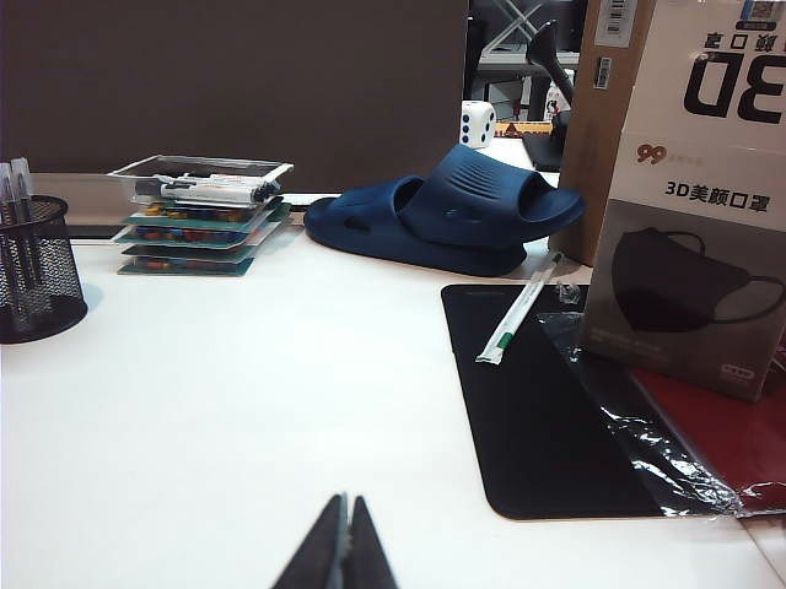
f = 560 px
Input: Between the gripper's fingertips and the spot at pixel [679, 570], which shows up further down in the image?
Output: the spot at pixel [679, 570]
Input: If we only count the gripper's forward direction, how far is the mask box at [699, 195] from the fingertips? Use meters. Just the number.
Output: 0.271
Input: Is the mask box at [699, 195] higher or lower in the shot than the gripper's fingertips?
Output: higher
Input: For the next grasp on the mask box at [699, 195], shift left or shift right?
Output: right
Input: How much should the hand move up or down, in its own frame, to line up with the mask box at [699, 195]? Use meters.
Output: 0.049 down
